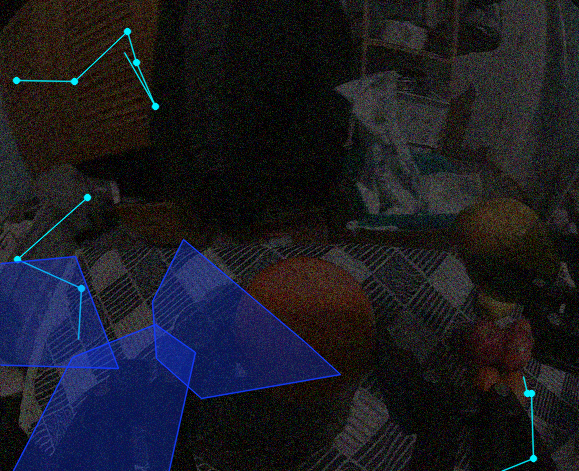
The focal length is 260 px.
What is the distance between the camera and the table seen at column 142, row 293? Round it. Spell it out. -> thirty-eight centimetres
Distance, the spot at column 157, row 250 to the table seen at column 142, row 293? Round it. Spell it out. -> eight centimetres
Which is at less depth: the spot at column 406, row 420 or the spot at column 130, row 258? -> the spot at column 406, row 420
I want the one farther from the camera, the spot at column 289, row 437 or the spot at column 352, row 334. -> the spot at column 289, row 437
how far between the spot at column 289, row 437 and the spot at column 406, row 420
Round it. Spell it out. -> twenty-five centimetres
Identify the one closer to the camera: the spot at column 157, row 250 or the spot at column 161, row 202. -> the spot at column 157, row 250
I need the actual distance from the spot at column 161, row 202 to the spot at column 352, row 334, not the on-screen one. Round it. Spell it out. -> eighty-three centimetres
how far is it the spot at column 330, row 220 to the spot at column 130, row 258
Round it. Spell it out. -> fifty-six centimetres
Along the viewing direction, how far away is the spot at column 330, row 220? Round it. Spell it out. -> seventy-seven centimetres
